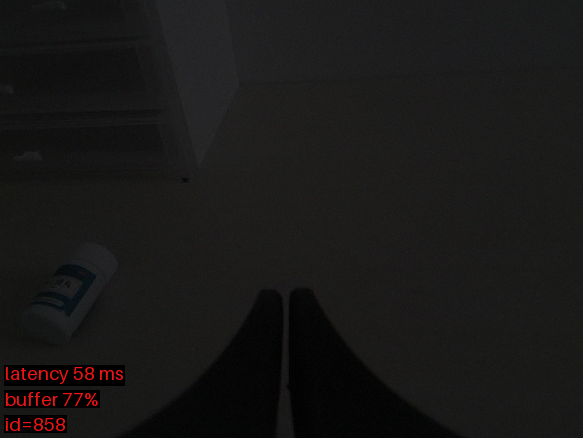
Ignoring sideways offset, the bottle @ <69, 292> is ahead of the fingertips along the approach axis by 18.7 centimeters.
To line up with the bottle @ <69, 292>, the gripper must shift left.
